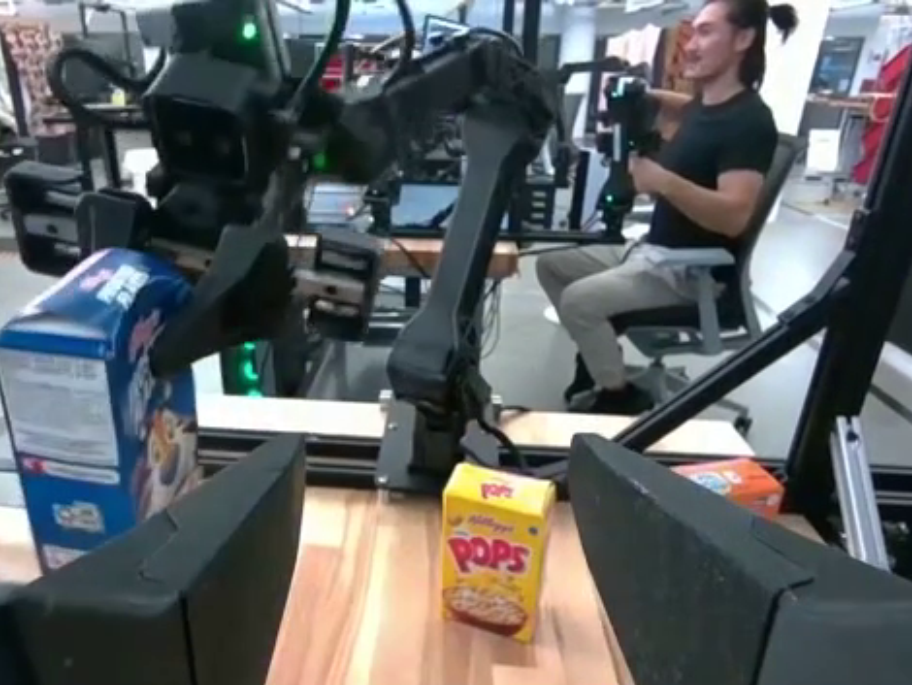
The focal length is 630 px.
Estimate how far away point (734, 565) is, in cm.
6.3
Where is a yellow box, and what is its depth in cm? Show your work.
Position in the image: (497, 503)
Edges: (444, 545), (542, 559)
Size in the image = sqrt((542 - 444)^2 + (559 - 545)^2) = 99 px
Actual size: about 7.2 cm
Depth = focal length * actual size / size in the image = 630 * 7.2 / 99 = 45.8 cm
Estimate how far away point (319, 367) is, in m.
2.569
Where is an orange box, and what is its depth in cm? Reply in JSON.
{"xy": [736, 478], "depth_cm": 45.9}
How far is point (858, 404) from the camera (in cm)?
56.5
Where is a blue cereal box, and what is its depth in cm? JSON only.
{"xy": [101, 418], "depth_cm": 21.0}
